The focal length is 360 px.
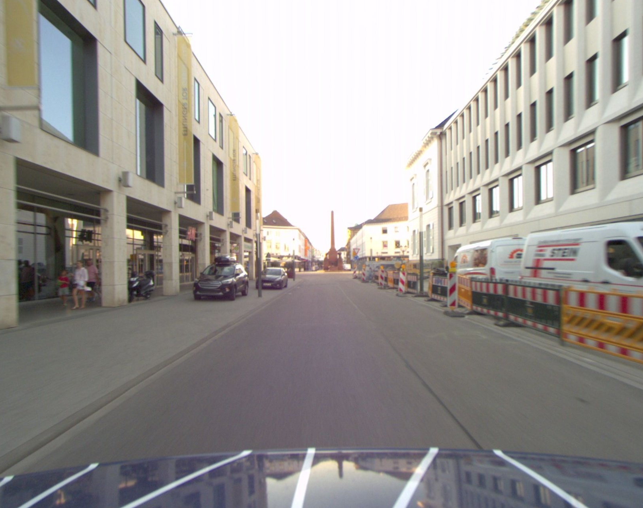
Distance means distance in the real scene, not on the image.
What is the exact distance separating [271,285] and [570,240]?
57.2 feet

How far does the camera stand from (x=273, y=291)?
76.4 feet

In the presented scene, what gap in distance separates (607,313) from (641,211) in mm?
8978

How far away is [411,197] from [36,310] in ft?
119

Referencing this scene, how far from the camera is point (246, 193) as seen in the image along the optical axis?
34370 millimetres

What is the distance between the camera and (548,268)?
387 inches

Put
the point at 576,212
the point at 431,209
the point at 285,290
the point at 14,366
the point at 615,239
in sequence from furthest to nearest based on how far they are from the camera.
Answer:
the point at 431,209
the point at 285,290
the point at 576,212
the point at 615,239
the point at 14,366

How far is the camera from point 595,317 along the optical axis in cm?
586

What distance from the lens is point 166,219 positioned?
17876 mm

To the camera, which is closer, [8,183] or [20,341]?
[20,341]

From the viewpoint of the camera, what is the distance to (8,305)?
335 inches

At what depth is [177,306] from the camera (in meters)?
14.4

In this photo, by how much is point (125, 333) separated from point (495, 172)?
21.7m

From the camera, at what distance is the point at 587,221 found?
1442cm

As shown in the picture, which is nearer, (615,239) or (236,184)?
(615,239)

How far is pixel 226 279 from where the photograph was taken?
16044 millimetres

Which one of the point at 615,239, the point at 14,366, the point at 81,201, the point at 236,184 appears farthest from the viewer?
the point at 236,184

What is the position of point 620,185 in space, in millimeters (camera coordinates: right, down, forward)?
(10461, -2372, 13113)

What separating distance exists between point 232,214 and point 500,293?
2402 centimetres

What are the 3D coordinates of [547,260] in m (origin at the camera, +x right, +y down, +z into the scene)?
(6.01, 0.20, 9.88)

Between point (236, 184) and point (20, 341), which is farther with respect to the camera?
point (236, 184)

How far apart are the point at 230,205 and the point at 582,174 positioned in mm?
22432

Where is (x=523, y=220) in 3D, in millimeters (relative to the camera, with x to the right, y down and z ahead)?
(10340, -1701, 19002)
